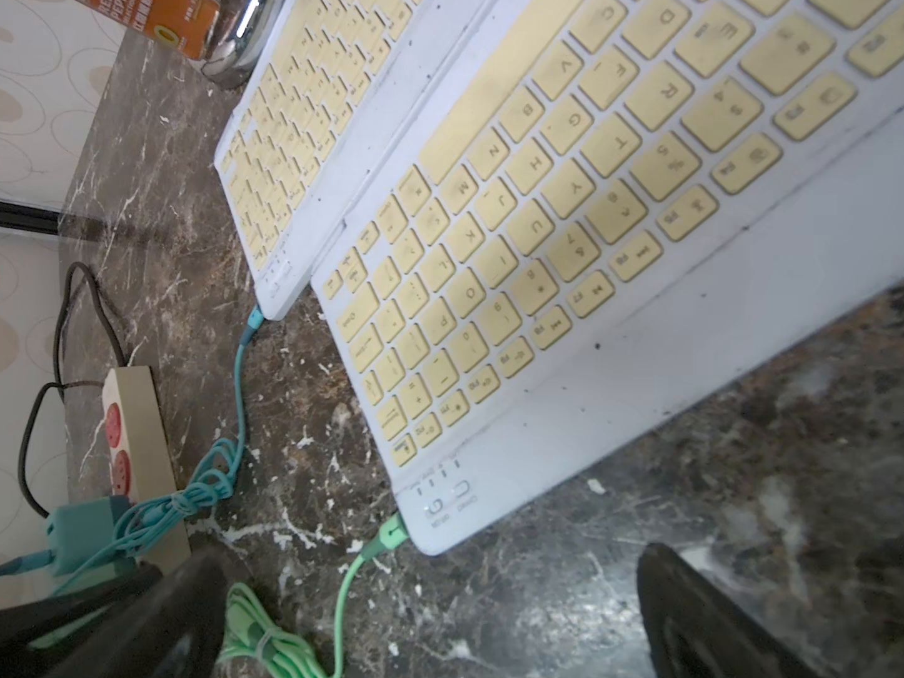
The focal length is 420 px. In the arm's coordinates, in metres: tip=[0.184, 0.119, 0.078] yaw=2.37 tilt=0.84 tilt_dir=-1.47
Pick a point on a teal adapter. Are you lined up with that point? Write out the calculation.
Teal adapter: at (83, 529)
Where the gripper would land if it went straight down: (550, 496)
Offset right in the picture: about -0.320 m
Offset up in the picture: about -0.077 m
Picture right, in the arm's axes = (cos(yaw), sin(yaw)) = (cos(2.37), sin(2.37)) = (-0.717, 0.697)
Picture up, in the arm's axes = (-sin(yaw), cos(yaw)) = (-0.697, -0.717)
Move = offset right * picture right + offset up * picture up = -0.320 * (-0.717, 0.697) + (-0.077) * (-0.697, -0.717) = (0.283, -0.168) m
Goal = tip + move = (0.184, 0.119) + (0.283, -0.168) = (0.467, -0.049) m
Length of the move = sqrt(0.283^2 + (-0.168)^2) = 0.329 m
Lined up (within 0.02 m)? 0.329 >= 0.02, so no
